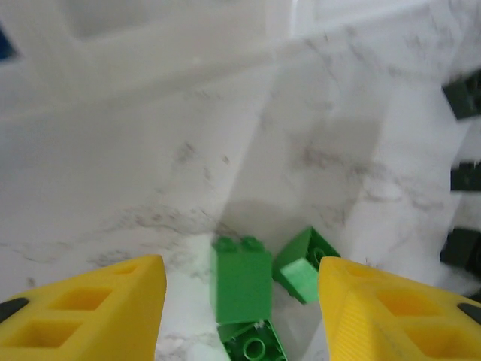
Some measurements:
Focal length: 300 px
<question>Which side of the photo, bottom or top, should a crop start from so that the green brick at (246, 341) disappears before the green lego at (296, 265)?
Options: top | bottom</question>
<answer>bottom</answer>
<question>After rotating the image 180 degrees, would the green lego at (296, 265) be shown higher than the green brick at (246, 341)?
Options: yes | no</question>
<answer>no</answer>
